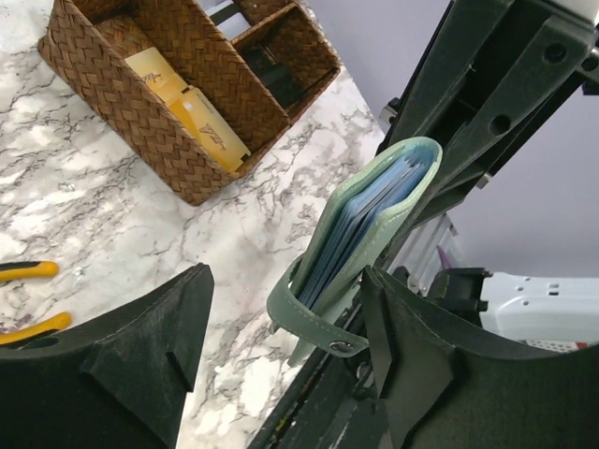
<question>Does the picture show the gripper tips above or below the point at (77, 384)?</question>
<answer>above</answer>
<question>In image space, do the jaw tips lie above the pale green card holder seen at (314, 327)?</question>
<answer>yes</answer>
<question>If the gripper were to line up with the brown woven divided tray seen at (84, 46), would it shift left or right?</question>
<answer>left</answer>
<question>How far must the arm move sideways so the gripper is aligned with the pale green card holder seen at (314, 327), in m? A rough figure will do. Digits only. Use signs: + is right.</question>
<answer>0.01</answer>
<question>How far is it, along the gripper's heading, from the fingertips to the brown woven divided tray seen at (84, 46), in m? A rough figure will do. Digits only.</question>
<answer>0.20</answer>
